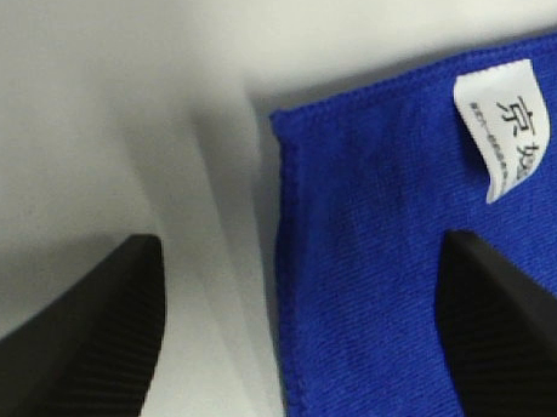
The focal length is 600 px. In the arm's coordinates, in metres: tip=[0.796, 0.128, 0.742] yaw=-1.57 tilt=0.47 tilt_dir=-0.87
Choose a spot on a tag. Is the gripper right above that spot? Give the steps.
Tag: at (502, 129)
Going straight down, the gripper lands at: (271, 256)
Gap right in the image ≈ 0.059 m
Gap up in the image ≈ 0.029 m
Image right, in the arm's axes = (cos(yaw), sin(yaw)) = (cos(-1.57), sin(-1.57)) = (0.001, -1.000)
Image up, in the arm's axes = (-sin(yaw), cos(yaw)) = (1.000, 0.001)
Move = gap right × image right + gap up × image up = 0.059 × (0.001, -1.000) + 0.029 × (1.000, 0.001) = (0.029, -0.059) m
New position = tip + move = (0.796, 0.128) + (0.029, -0.059) = (0.825, 0.069) m
Distance to move = √(0.029² + (-0.059)²) = 0.066 m
Lined up (within 0.02 m)? 0.066 ≥ 0.02, so no
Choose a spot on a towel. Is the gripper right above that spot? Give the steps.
Towel: at (397, 257)
Going straight down, the gripper lands at: (271, 256)
Gap right in the image ≈ 0.033 m
Gap up in the image ≈ -0.003 m
Image right, in the arm's axes = (cos(yaw), sin(yaw)) = (cos(-1.57), sin(-1.57)) = (0.001, -1.000)
Image up, in the arm's axes = (-sin(yaw), cos(yaw)) = (1.000, 0.001)
Move = gap right × image right + gap up × image up = 0.033 × (0.001, -1.000) + (-0.003) × (1.000, 0.001) = (-0.003, -0.033) m
New position = tip + move = (0.796, 0.128) + (-0.003, -0.033) = (0.793, 0.095) m
Distance to move = √((-0.003)² + (-0.033)²) = 0.033 m
Lined up (within 0.02 m)? 0.033 ≥ 0.02, so no
